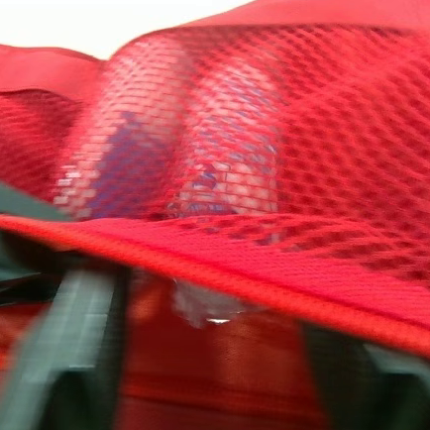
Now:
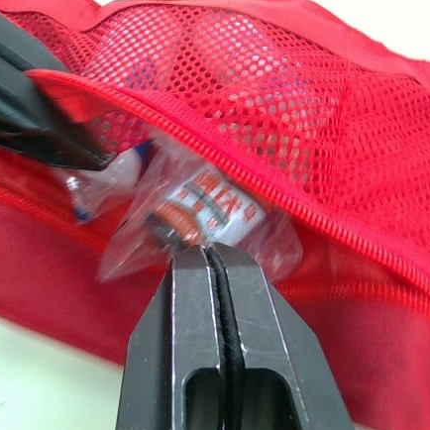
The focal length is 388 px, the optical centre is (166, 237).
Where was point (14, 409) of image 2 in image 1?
out of view
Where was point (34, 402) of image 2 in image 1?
out of view
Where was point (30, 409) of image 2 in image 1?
out of view
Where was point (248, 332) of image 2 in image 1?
out of view
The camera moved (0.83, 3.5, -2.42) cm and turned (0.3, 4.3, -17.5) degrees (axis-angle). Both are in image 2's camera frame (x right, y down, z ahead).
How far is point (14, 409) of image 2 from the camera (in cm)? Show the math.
Match in image 1: out of view, so can't triangulate
Depth ≈ 11.0 cm
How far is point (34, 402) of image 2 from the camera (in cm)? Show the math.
Match in image 1: out of view, so can't triangulate
Depth ≈ 11.1 cm
